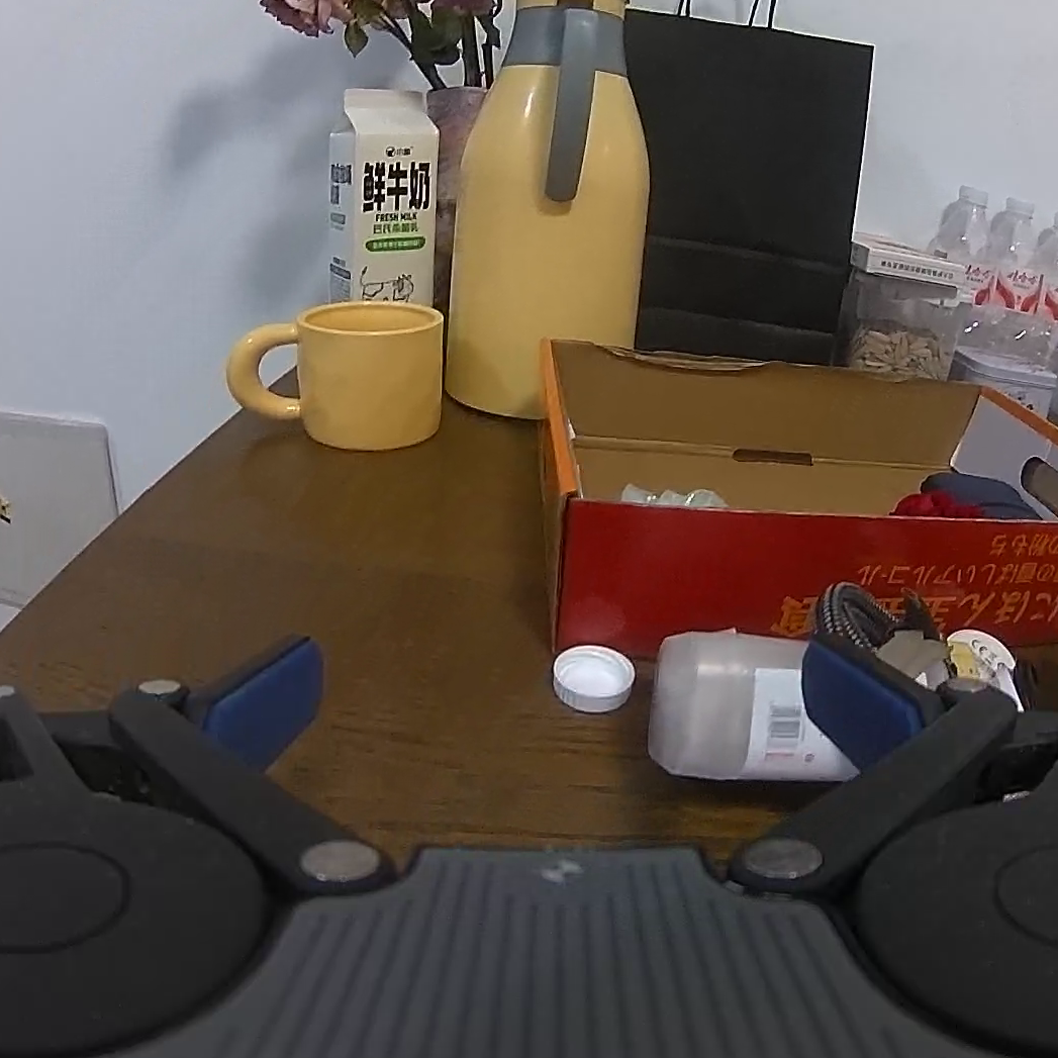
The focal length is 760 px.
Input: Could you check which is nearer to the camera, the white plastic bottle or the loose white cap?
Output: white plastic bottle
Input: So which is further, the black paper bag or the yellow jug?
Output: black paper bag
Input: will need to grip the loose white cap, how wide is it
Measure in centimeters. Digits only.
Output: 3.0
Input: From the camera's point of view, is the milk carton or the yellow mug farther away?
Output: milk carton
